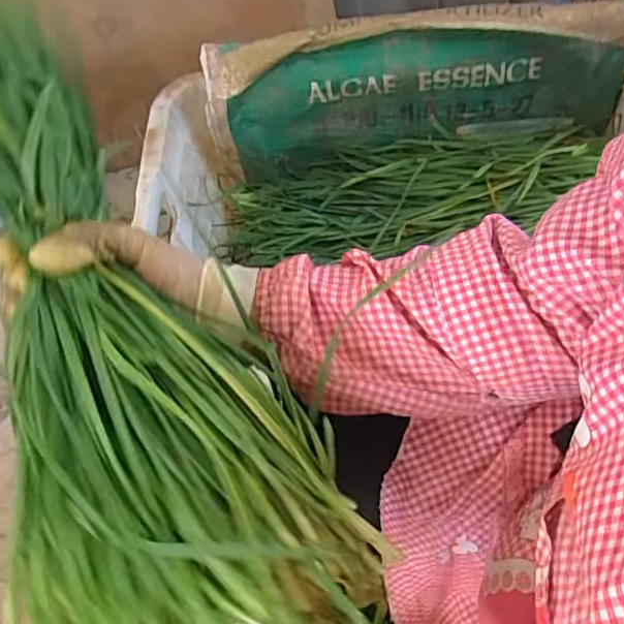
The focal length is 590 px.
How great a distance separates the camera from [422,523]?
38.8 centimetres

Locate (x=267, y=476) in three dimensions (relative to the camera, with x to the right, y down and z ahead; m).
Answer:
(-0.020, 0.083, 0.294)

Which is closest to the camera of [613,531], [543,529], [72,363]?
[613,531]

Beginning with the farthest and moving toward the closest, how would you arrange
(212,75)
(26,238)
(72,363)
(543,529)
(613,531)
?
(212,75) > (26,238) > (72,363) > (543,529) > (613,531)

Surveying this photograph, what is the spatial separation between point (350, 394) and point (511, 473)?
11.7cm

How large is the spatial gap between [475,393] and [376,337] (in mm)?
70

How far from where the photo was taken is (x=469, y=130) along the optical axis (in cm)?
83.8

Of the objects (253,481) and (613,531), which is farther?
(253,481)

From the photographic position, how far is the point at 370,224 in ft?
2.637

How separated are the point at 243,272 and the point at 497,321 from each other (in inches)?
6.39

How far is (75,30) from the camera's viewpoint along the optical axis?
110.9cm

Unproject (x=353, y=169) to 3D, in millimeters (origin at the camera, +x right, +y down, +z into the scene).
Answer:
(69, -204, 878)

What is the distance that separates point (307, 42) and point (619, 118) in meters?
0.437

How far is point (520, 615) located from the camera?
317 millimetres

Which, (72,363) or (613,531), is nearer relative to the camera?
(613,531)

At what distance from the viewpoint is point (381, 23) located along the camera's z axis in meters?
0.747

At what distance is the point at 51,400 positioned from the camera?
304 millimetres

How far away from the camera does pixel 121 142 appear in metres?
1.247

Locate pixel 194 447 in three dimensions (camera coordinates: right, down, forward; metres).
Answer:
(-0.055, 0.068, 0.296)

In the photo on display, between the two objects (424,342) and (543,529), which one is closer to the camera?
(543,529)

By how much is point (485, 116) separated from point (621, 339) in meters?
0.655

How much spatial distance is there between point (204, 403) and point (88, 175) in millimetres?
157

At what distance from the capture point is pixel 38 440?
0.978ft
